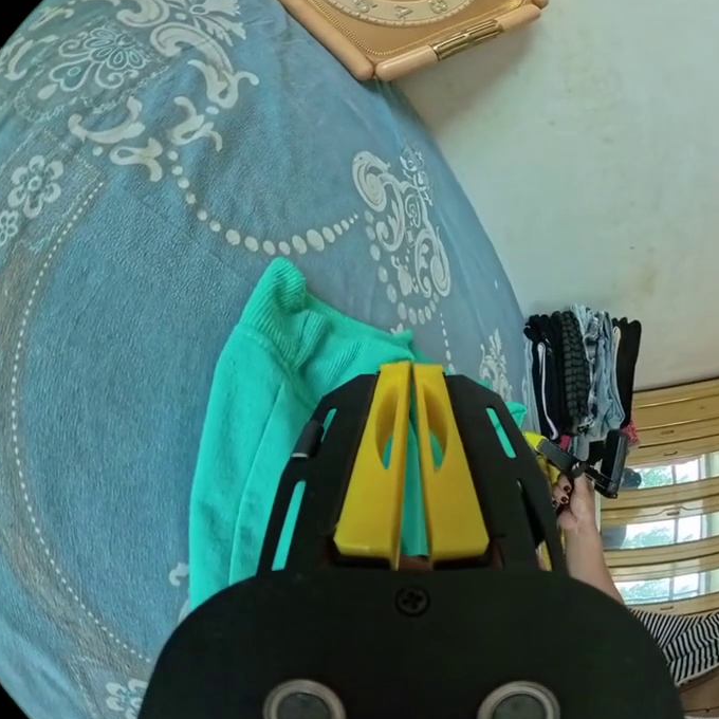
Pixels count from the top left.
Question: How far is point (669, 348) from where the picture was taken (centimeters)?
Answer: Approx. 109.9 centimeters.

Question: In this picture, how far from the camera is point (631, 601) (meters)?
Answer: Approx. 1.023 meters.

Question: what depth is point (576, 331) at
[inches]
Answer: Approx. 37.3 inches.

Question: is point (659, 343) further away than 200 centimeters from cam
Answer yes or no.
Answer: No.

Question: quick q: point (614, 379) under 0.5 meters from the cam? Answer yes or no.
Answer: No.

